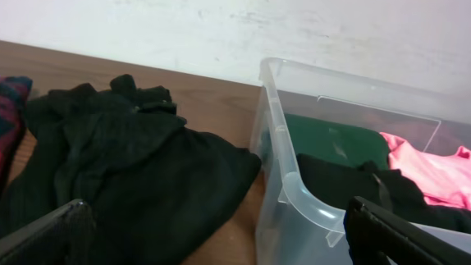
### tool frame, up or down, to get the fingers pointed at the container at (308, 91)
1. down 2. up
1

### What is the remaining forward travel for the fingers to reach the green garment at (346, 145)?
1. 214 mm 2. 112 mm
1

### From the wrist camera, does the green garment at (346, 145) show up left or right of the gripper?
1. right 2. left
1

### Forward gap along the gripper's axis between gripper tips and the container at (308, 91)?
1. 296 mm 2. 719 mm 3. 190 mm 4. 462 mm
1

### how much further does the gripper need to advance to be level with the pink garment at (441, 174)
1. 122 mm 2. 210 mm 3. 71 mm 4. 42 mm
2

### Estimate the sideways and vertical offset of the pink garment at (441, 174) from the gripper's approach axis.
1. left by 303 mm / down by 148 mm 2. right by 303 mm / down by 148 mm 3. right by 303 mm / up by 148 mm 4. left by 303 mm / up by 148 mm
2

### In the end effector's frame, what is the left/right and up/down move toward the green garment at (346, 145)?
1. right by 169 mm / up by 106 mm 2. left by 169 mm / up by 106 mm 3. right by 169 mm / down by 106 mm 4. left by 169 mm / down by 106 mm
3

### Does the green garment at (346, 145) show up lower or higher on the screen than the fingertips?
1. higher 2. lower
1

